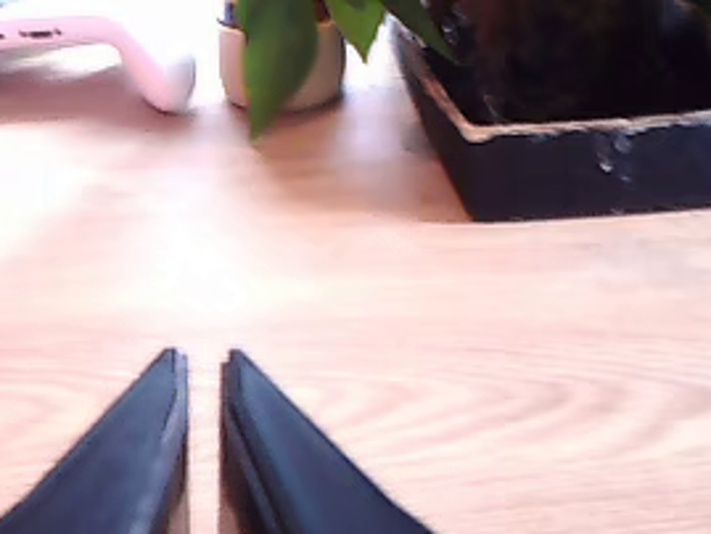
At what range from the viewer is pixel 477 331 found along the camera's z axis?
0.413 meters

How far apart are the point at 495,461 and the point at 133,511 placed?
273 mm

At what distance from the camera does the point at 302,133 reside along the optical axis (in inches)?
21.25

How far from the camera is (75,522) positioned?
0.092 metres

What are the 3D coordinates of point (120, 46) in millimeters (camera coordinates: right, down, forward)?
(-111, -105, 559)

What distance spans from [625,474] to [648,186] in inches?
5.73

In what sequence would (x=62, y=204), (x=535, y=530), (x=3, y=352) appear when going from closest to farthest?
(x=535, y=530) < (x=3, y=352) < (x=62, y=204)

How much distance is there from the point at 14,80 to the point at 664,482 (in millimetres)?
390

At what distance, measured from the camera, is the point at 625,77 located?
0.533m

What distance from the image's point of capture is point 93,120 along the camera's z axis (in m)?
0.559

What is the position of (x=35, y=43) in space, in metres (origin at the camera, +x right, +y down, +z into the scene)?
(-0.155, -0.108, 0.567)

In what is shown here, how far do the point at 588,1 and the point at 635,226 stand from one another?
0.105 m

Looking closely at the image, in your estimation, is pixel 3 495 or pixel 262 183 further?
pixel 262 183

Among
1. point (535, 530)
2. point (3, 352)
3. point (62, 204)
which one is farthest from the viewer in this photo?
point (62, 204)

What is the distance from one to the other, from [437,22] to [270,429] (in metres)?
0.438

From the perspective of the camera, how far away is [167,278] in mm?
441

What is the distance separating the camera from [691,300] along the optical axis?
0.427 meters

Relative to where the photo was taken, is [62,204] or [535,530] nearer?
[535,530]

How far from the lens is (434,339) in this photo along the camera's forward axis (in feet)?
1.341

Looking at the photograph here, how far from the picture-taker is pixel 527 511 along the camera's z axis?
34.4cm

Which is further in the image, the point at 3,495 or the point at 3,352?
the point at 3,352

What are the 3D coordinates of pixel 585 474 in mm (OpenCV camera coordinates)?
(62, 56, 356)

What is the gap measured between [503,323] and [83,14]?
266 millimetres
